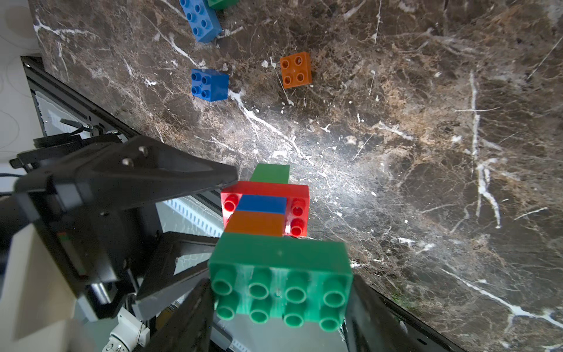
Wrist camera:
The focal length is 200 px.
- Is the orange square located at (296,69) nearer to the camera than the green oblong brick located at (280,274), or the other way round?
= green oblong brick
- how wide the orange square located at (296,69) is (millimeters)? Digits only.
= 36
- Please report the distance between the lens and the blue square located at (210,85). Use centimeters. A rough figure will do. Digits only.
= 26
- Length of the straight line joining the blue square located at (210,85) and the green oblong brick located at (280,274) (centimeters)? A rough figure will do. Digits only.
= 25
